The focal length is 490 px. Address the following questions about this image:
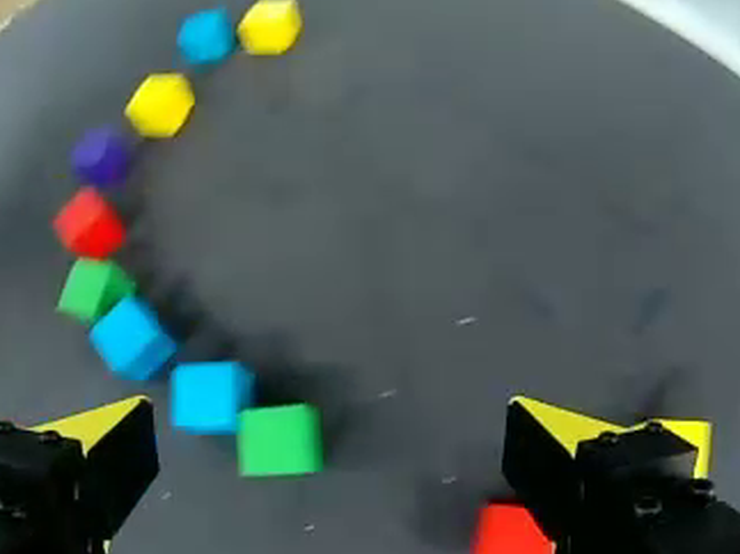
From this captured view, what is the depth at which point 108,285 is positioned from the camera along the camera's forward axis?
0.245m

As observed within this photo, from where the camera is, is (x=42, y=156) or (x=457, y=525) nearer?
(x=457, y=525)

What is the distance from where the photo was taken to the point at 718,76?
0.977 feet

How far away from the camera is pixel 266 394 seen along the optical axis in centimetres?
24.0

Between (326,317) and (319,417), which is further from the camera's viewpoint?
(326,317)

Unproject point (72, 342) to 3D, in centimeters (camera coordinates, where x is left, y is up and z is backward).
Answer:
(18.6, -4.5, -26.2)

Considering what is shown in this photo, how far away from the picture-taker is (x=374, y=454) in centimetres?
22.3

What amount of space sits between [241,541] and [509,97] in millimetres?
315

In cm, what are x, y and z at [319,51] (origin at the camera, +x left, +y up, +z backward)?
(3.8, 17.4, -34.5)

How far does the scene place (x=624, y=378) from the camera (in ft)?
0.731

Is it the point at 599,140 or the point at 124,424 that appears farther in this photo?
the point at 599,140

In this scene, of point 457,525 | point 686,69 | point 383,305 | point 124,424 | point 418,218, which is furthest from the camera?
point 686,69

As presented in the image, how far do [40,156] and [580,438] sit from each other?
17.00 inches

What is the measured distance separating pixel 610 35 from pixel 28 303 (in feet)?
1.607

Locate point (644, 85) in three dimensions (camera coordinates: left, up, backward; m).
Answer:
(-0.209, 0.138, -0.300)

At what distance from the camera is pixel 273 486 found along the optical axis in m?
0.220

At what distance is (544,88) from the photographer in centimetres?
30.6

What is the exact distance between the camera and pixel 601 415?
217 millimetres

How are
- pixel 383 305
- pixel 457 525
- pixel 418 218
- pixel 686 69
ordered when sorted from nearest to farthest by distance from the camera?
pixel 457 525 < pixel 383 305 < pixel 418 218 < pixel 686 69

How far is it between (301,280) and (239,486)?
116 mm

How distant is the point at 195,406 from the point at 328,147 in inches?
7.09

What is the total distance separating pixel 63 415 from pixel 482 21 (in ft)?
1.358

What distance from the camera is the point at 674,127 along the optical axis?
282 millimetres
